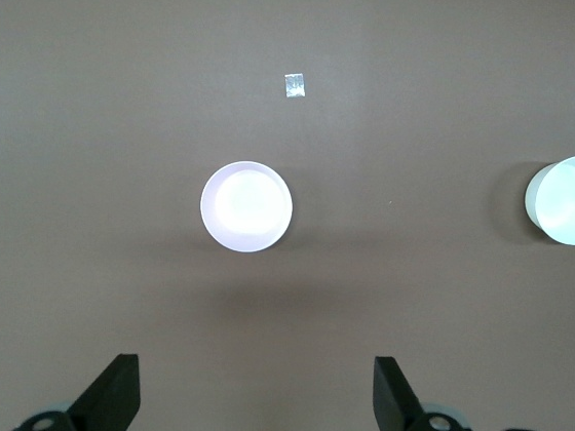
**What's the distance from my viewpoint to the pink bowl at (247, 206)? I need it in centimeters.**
about 56.2 cm

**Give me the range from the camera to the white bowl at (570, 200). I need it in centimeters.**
about 57.0 cm

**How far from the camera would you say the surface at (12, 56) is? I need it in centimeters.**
about 51.8 cm

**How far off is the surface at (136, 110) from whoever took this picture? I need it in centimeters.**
about 53.4 cm

